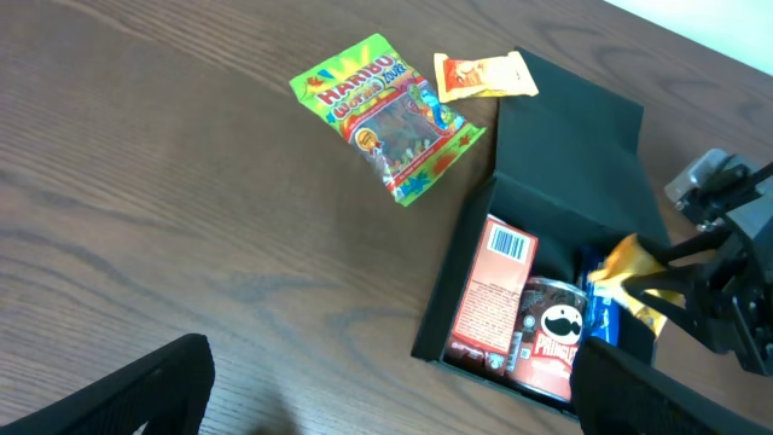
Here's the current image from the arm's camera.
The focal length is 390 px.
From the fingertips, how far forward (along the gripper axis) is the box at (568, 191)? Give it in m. 0.294
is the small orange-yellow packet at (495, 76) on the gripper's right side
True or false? true
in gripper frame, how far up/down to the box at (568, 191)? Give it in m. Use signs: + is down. 0.076
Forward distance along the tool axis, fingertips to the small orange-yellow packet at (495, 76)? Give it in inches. 16.9
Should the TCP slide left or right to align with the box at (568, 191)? right
